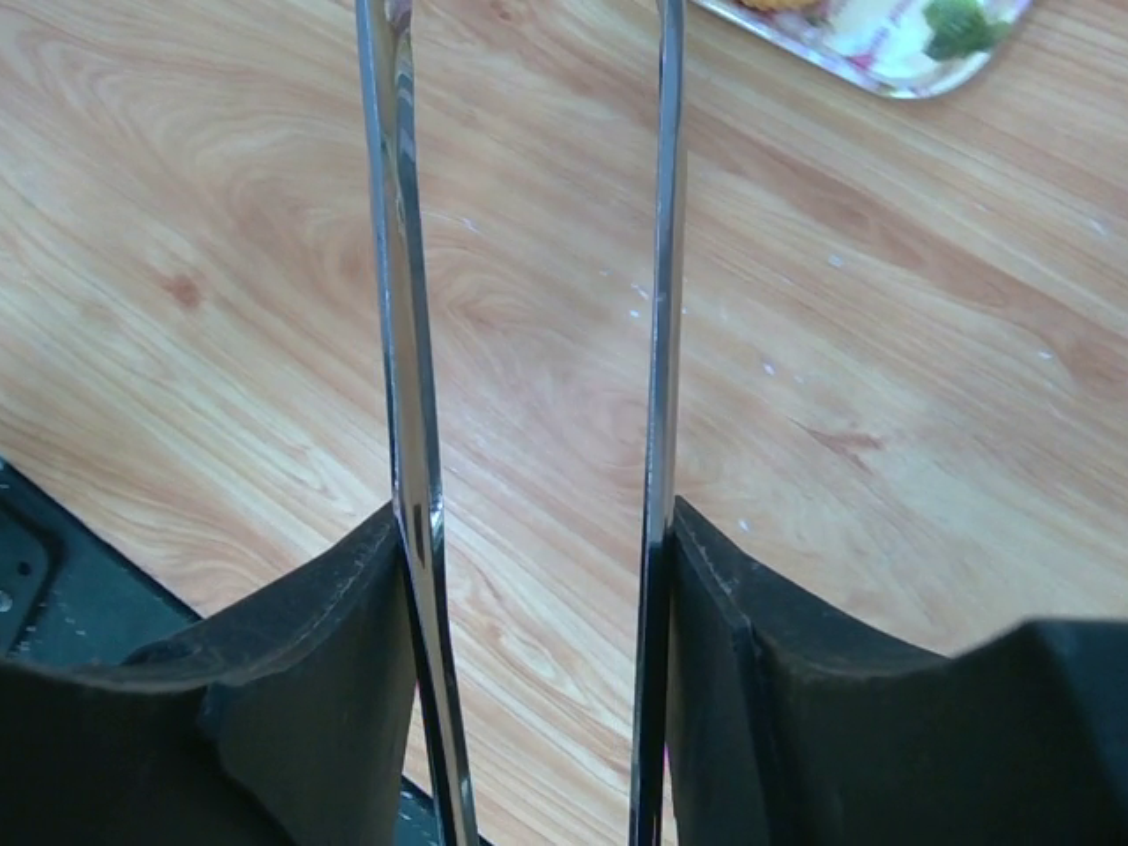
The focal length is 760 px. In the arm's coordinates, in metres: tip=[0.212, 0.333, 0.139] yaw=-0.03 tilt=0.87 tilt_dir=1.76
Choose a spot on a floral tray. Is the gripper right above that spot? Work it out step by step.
Floral tray: pixel (906, 48)
Going straight down, the gripper lands at: (615, 455)
Gap right in the picture ≈ 0.094 m
Gap up in the picture ≈ 0.128 m
Picture right, in the arm's axes = (cos(yaw), sin(yaw)) = (cos(-0.03), sin(-0.03)) = (1.000, -0.030)
Picture up, in the arm's axes = (-sin(yaw), cos(yaw)) = (0.030, 1.000)
Move = gap right · picture right + gap up · picture up = 0.094 · (1.000, -0.030) + 0.128 · (0.030, 1.000) = (0.098, 0.125) m
Target = tip + move = (0.212, 0.333) + (0.098, 0.125) = (0.310, 0.458) m
Distance to move = √(0.098² + 0.125²) = 0.159 m
Lined up (within 0.02 m)? 0.159 ≥ 0.02, so no
